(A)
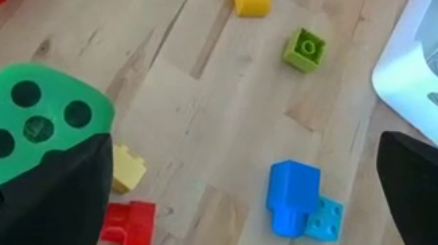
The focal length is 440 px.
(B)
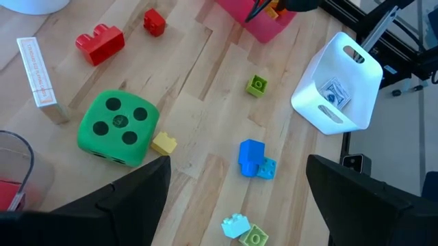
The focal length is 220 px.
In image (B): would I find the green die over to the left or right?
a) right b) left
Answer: b)
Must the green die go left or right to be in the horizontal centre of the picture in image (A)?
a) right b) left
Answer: a)
